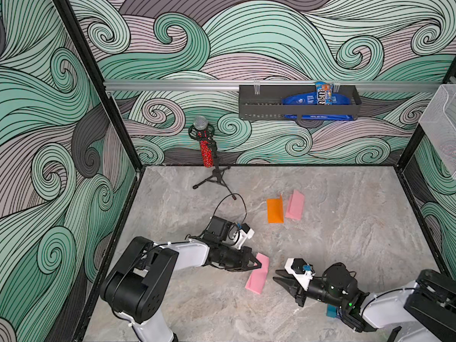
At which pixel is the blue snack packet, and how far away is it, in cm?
(324, 95), 91.7 cm
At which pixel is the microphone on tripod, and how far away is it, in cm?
(201, 130), 100.3 cm
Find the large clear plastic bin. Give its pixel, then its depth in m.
(454, 127), 0.801 m
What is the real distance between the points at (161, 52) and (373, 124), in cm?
83.4
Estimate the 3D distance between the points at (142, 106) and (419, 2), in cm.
96.3
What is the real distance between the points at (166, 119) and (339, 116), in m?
0.663
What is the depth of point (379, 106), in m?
1.061
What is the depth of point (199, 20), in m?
0.833
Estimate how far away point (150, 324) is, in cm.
54.5
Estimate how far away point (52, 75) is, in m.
0.761
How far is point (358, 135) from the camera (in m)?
1.157
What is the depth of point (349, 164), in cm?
127.3
